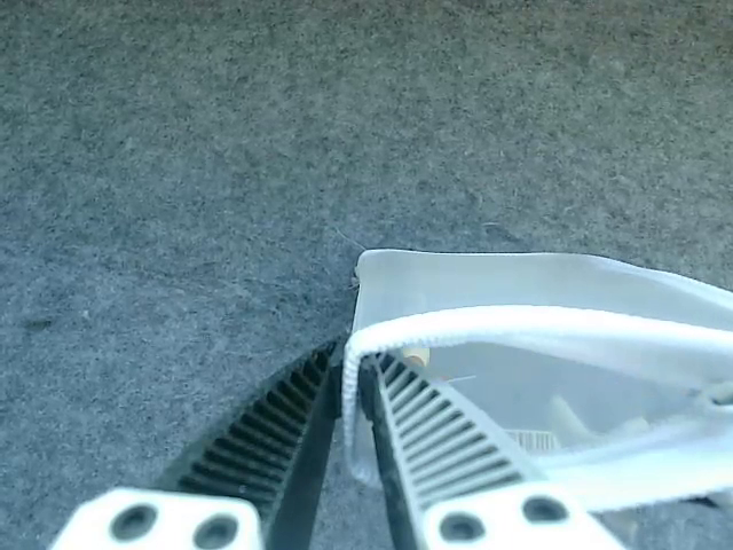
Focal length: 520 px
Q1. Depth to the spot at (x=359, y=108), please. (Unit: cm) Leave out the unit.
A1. 28.6

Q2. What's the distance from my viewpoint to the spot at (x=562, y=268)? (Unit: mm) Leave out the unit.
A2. 270

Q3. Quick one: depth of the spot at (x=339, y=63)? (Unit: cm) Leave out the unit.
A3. 28.9

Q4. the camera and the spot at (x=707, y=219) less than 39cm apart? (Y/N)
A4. Y

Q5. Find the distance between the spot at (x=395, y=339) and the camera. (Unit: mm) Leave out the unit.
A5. 127

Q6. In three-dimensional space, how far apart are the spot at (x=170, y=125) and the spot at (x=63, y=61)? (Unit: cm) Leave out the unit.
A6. 6.9

